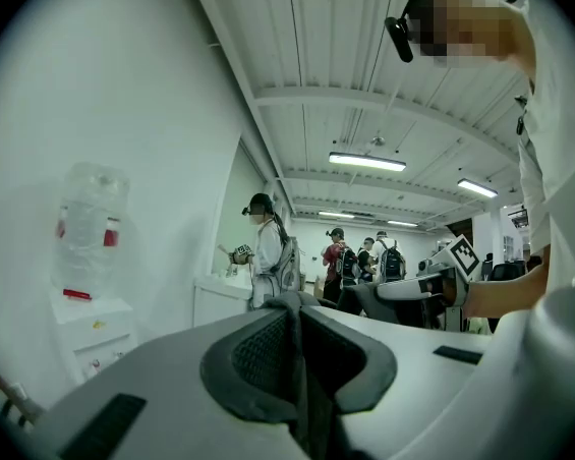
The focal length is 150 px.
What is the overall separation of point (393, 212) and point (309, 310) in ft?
16.203

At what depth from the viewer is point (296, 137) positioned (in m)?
2.273

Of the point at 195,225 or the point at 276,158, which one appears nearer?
the point at 195,225

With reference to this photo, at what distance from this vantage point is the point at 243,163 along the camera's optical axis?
221.7 centimetres

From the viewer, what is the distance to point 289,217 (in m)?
4.511

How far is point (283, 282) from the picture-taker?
117.2 cm

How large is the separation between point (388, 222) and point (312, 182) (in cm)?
266.5

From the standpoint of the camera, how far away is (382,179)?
3.010 metres

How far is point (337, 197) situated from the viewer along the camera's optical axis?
164.72 inches

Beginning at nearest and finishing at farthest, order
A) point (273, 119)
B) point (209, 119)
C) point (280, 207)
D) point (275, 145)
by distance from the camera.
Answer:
point (209, 119), point (273, 119), point (275, 145), point (280, 207)

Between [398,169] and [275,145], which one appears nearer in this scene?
[398,169]

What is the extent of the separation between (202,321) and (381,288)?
1503mm

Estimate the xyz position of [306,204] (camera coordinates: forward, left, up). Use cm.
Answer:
(424.8, -54.1, 73.6)

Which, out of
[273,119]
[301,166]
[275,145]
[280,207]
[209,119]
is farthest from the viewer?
[280,207]

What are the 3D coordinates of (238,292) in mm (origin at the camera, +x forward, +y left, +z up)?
(1152, 395, -502)

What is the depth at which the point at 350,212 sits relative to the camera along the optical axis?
13.752 ft

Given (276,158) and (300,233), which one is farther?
(300,233)

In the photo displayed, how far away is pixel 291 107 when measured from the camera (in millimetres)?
1688

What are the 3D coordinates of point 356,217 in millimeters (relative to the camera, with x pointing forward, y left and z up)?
(4262, -2041, 382)

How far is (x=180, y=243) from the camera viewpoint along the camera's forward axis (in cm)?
103.5

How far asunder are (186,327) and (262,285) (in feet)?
2.617

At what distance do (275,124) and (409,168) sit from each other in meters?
2.585

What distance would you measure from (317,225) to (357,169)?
210.2 centimetres
